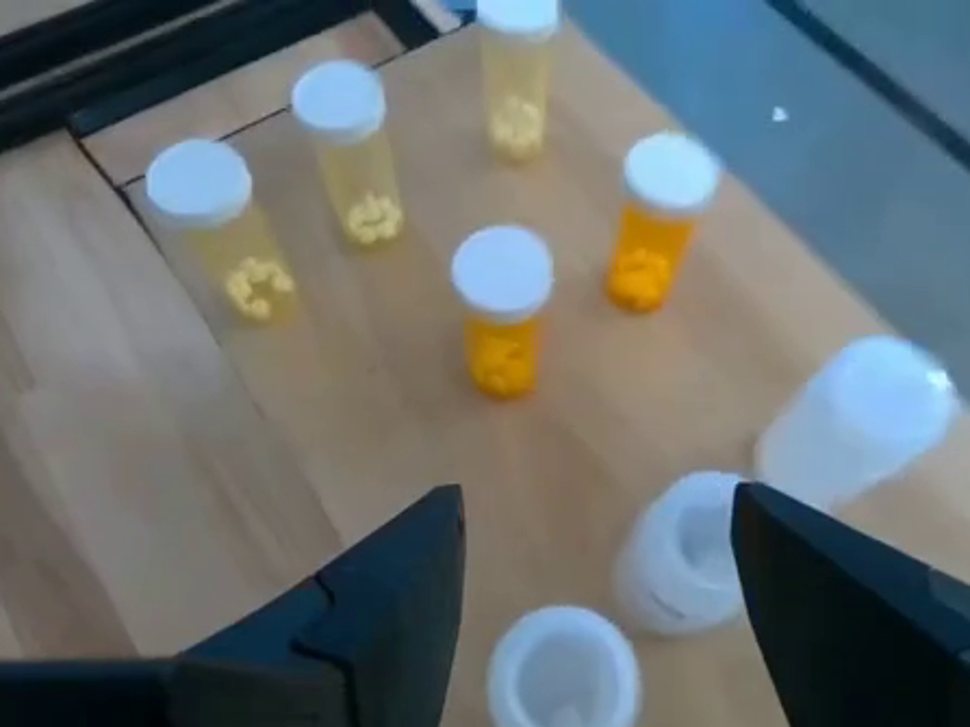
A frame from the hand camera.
<question>With y measured downward from the top of the image, whose center has the higher y number, the white bottle near (869, 413) or the orange-yellow medicine bottle near (671, 163)?</question>
<answer>the white bottle</answer>
<question>If the arm reached for the image centre instead of the orange-yellow medicine bottle near (671, 163), which way would it be off from the orange-yellow medicine bottle near (671, 163), right or left?</question>
<answer>left</answer>
<question>To make the white bottle near (869, 413) bump the orange-yellow medicine bottle near (671, 163) by a sideways shove, should the shove go leftward or rightward, as the camera sees it?</question>
<answer>leftward</answer>
